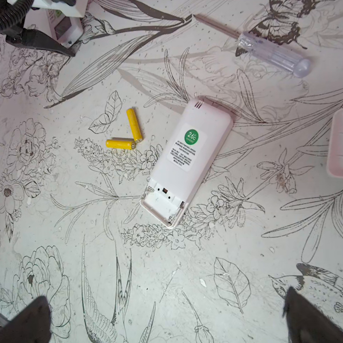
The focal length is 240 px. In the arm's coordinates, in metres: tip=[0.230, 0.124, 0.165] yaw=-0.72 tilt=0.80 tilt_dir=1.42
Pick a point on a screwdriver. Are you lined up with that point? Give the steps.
Screwdriver: pixel (270, 50)
Where the gripper would land if lowered vertically: (243, 256)
Gap right in the image ≈ 0.040 m
Gap up in the image ≈ 0.183 m
Image right, in the arm's axes = (cos(yaw), sin(yaw)) = (cos(-0.72), sin(-0.72)) = (0.752, -0.659)
Image up, in the arm's axes = (-sin(yaw), cos(yaw)) = (0.659, 0.752)
Move = gap right * image right + gap up * image up = 0.040 * (0.752, -0.659) + 0.183 * (0.659, 0.752) = (0.151, 0.111) m
Target = tip + move = (0.230, 0.124) + (0.151, 0.111) = (0.381, 0.235) m
Length of the move = sqrt(0.151^2 + 0.111^2) = 0.187 m
Lined up (within 0.02 m)? 0.187 >= 0.02, so no
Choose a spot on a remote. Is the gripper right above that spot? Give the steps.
Remote: pixel (187, 158)
Where the gripper would land if lowered vertically: (243, 256)
Gap right in the image ≈ -0.046 m
Gap up in the image ≈ 0.092 m
Image right, in the arm's axes = (cos(yaw), sin(yaw)) = (cos(-0.72), sin(-0.72)) = (0.752, -0.659)
Image up, in the arm's axes = (-sin(yaw), cos(yaw)) = (0.659, 0.752)
Move = gap right * image right + gap up * image up = -0.046 * (0.752, -0.659) + 0.092 * (0.659, 0.752) = (0.026, 0.099) m
Target = tip + move = (0.230, 0.124) + (0.026, 0.099) = (0.256, 0.223) m
Length of the move = sqrt(0.026^2 + 0.099^2) = 0.102 m
Lined up (within 0.02 m)? 0.102 >= 0.02, so no
